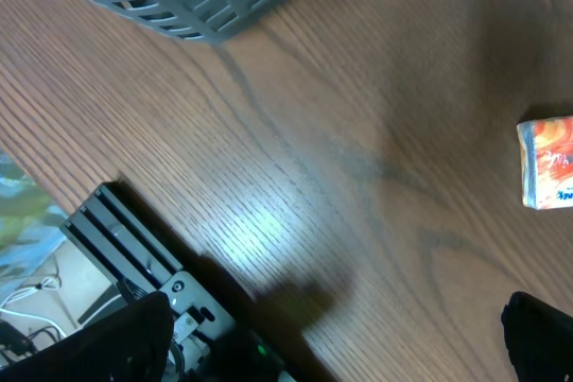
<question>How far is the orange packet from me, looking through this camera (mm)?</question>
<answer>Somewhere near 269 mm.</answer>
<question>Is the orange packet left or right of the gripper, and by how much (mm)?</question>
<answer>Something like 176 mm right.</answer>
